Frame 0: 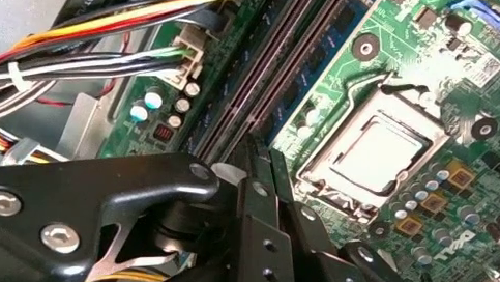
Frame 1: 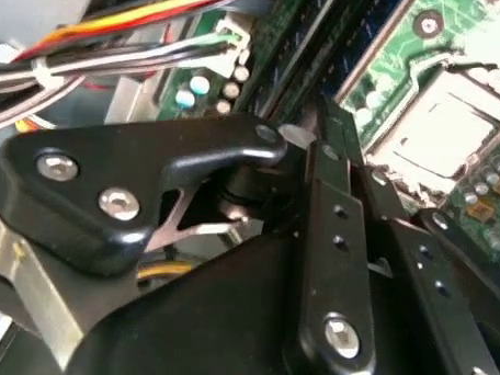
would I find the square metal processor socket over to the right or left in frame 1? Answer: Right
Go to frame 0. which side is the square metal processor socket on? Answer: Right
